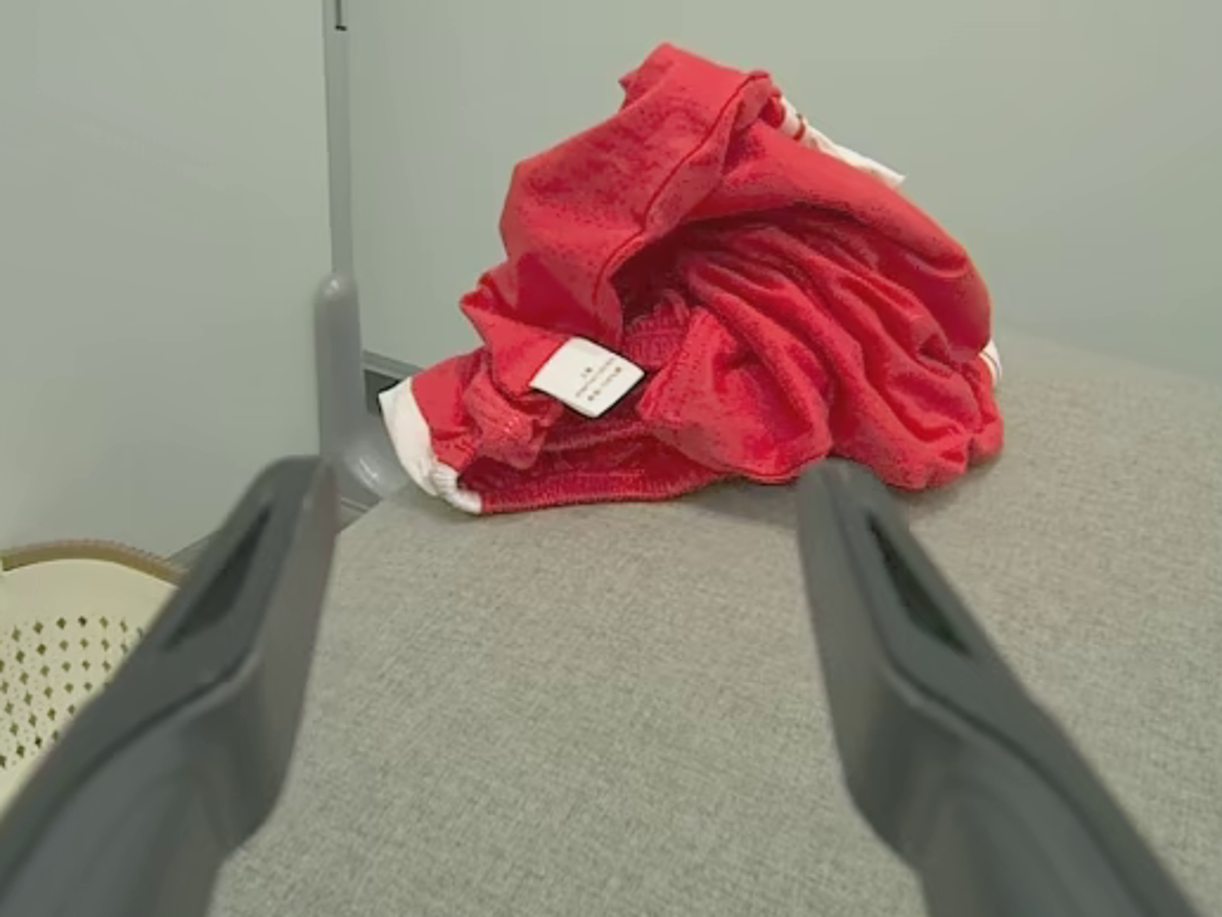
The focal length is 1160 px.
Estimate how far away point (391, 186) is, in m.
1.10
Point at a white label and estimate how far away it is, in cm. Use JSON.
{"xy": [588, 375], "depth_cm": 39.8}
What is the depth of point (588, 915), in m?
0.27
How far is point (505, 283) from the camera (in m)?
0.43
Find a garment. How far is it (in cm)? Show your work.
Location: (725, 252)
Edge pixels: (480, 283), (969, 258)
Size in pixels = √((969 - 480)² + (283 - 258)²) = 490 px
Actual size ≈ 17.6 cm
Distance = focal length · actual size / size in pixels = 1160 · 17.6 / 490 = 41.7 cm
